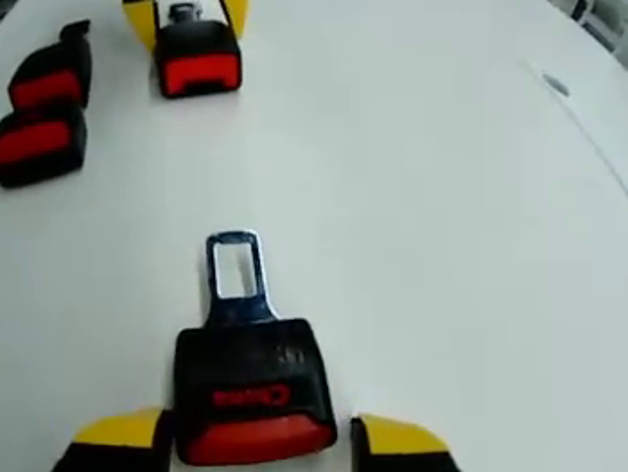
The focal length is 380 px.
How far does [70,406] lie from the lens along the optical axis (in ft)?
0.360

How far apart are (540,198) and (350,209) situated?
14.6cm

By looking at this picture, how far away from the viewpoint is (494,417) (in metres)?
0.141

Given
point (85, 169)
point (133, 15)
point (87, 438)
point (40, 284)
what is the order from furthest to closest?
1. point (133, 15)
2. point (85, 169)
3. point (40, 284)
4. point (87, 438)

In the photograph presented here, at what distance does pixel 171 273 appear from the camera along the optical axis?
0.150 metres

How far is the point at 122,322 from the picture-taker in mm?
134

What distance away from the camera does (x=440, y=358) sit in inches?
5.98

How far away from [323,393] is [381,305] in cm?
5.7

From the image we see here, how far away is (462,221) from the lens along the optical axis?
19.8 centimetres

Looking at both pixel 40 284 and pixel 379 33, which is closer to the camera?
pixel 40 284

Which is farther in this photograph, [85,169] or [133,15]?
[133,15]

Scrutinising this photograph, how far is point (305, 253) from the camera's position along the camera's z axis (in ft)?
0.549

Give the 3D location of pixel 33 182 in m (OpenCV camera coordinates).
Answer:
(-0.147, -0.031, 0.161)

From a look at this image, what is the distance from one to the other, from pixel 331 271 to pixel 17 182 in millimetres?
165

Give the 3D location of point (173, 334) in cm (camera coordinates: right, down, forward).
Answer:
(-5.3, 3.8, 13.6)

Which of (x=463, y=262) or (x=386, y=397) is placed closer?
(x=386, y=397)

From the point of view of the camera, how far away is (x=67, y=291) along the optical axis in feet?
0.441

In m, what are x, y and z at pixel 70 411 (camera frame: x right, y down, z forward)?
(-0.088, 0.066, 0.109)

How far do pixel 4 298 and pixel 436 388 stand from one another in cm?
19.2

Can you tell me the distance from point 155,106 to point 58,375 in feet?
0.534

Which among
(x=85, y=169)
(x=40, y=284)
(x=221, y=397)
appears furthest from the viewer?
(x=85, y=169)

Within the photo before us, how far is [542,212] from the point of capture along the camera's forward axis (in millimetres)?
220

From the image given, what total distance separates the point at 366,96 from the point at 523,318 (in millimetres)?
169
